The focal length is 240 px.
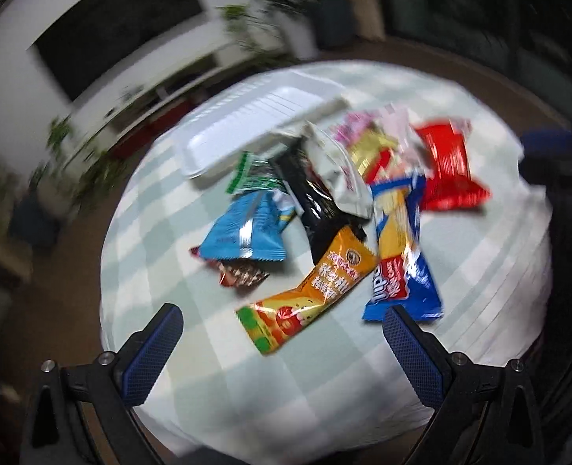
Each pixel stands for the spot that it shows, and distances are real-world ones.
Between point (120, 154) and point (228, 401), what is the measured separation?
2.103m

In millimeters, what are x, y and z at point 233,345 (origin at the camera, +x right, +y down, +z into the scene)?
(-47, 101, 199)

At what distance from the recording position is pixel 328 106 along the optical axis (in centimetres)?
33.3

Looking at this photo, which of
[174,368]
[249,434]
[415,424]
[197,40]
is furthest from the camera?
[197,40]

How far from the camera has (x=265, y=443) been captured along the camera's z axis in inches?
5.55

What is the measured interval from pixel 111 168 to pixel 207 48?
47.37 inches

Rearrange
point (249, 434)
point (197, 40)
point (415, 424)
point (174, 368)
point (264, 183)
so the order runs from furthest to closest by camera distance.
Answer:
1. point (197, 40)
2. point (264, 183)
3. point (174, 368)
4. point (249, 434)
5. point (415, 424)

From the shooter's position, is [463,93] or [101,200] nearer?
[463,93]

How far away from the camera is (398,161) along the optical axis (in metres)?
0.247

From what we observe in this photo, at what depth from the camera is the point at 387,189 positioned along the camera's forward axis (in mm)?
217

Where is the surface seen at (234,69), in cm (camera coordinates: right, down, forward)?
(-43.8, -142.8, 174.3)

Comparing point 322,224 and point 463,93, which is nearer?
point 322,224

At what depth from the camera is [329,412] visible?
0.476 ft

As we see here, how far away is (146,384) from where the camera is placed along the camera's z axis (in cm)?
6.3

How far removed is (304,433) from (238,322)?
117 millimetres

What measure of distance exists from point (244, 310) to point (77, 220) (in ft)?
7.074

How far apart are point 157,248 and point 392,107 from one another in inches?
15.89

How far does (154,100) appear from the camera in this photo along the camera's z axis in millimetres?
1571

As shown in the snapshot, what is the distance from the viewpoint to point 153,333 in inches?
3.01

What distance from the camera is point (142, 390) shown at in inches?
2.34

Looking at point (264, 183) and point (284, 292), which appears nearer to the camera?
point (284, 292)

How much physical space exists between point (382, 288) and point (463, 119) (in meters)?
0.308

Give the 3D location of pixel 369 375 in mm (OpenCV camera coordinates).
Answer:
(64, 108, 153)
